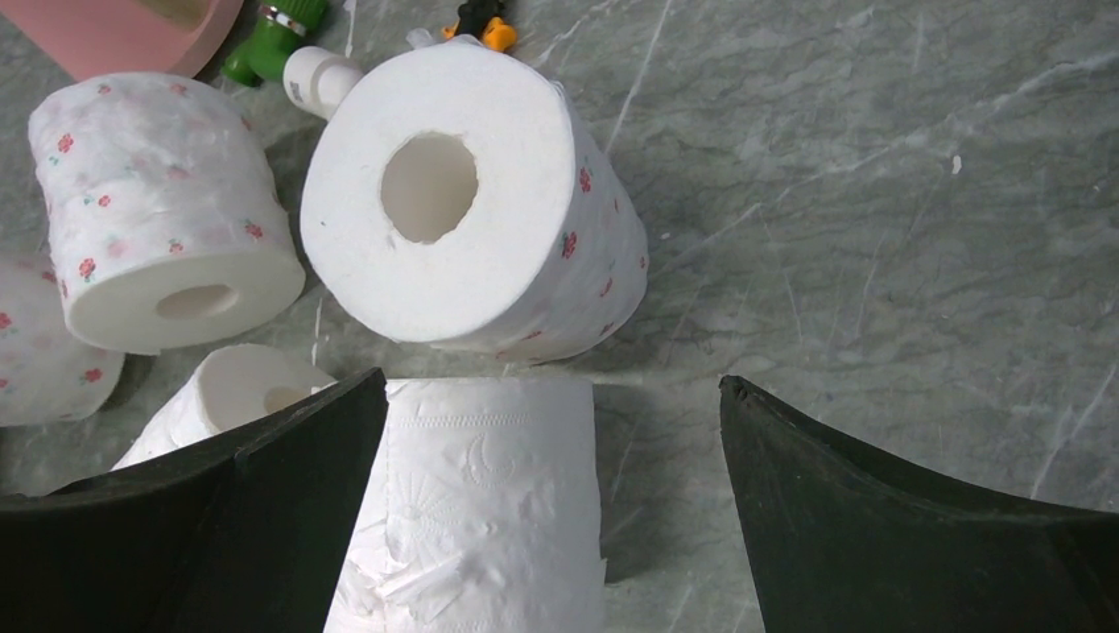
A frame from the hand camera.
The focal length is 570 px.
- the rose-dotted paper towel roll located at column 173, row 251 len (millimeters): 152
- the plain embossed roll located at column 471, row 557 / the rose-dotted paper towel roll located at column 173, row 251 distance (millimeters): 207
